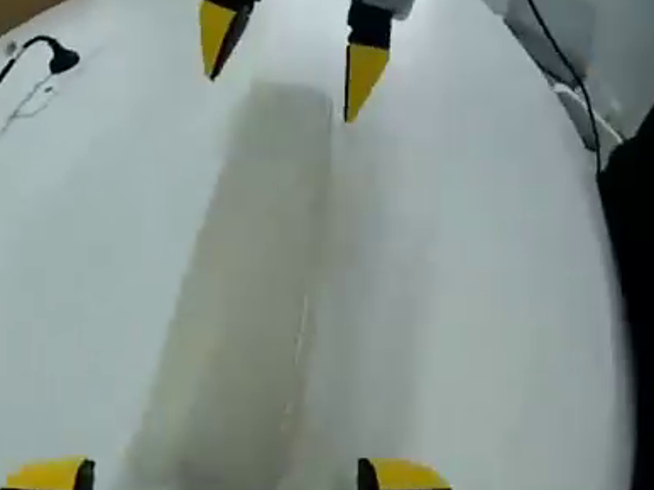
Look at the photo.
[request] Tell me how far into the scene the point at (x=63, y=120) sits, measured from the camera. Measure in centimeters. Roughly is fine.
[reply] 23
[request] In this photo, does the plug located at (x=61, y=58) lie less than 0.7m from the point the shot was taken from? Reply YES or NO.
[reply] YES
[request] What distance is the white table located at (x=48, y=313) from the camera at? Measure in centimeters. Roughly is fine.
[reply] 15
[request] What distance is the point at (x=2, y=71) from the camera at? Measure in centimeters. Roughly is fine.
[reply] 20
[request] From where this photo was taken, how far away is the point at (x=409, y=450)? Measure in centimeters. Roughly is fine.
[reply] 14
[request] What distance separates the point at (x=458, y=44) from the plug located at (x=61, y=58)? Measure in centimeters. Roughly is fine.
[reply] 47
